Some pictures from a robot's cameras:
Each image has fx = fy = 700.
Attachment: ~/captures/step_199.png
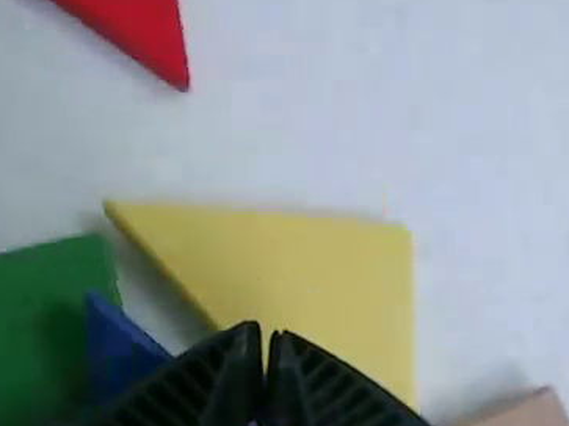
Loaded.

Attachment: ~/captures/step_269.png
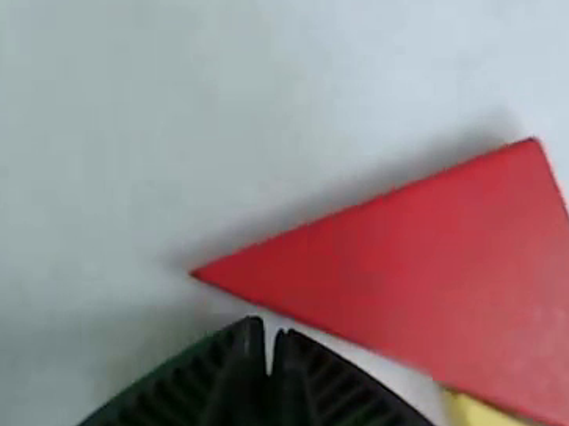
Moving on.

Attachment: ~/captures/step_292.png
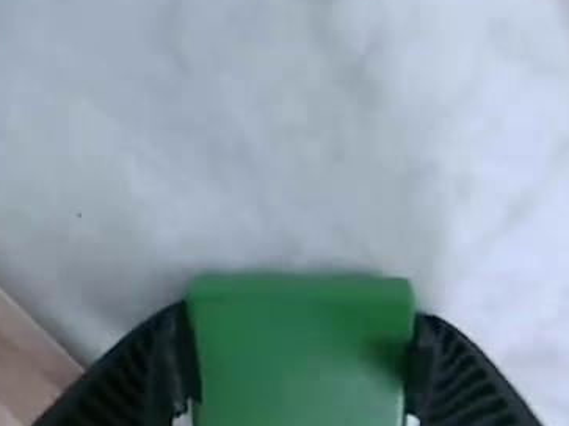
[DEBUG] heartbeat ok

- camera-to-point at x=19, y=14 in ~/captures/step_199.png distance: 165 millimeters
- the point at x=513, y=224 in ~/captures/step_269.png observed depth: 122 millimeters
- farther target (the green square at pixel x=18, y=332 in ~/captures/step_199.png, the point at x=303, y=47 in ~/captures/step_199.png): the point at x=303, y=47 in ~/captures/step_199.png
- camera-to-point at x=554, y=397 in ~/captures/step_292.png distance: 126 millimeters
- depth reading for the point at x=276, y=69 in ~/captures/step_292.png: 108 millimeters
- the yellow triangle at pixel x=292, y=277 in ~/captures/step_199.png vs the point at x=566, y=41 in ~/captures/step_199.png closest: the yellow triangle at pixel x=292, y=277 in ~/captures/step_199.png
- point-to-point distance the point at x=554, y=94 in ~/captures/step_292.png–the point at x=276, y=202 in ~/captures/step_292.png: 46 millimeters
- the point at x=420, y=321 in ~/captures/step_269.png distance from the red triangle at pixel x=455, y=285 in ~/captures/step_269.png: 9 millimeters
